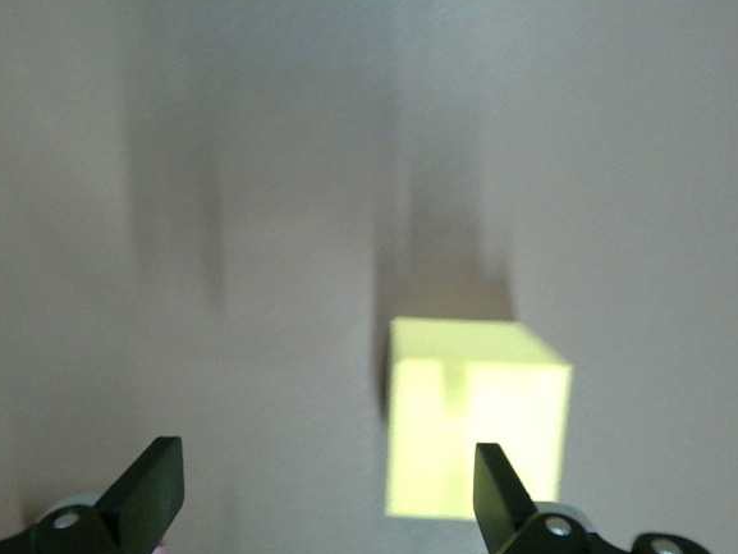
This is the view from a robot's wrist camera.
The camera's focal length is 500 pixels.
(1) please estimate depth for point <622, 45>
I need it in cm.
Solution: I'd say 22 cm.
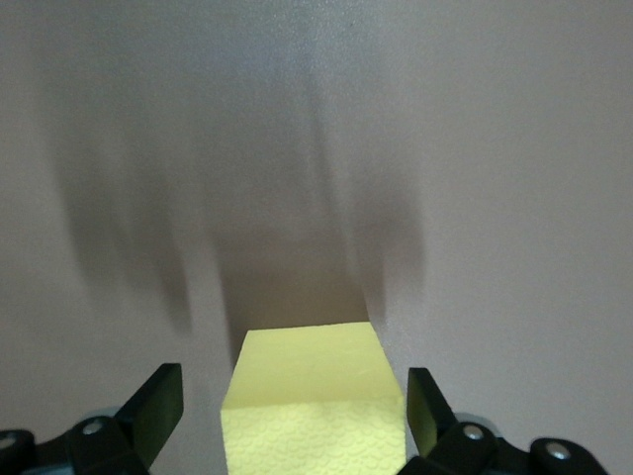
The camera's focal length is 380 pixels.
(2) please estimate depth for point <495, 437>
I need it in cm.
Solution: I'd say 10 cm.
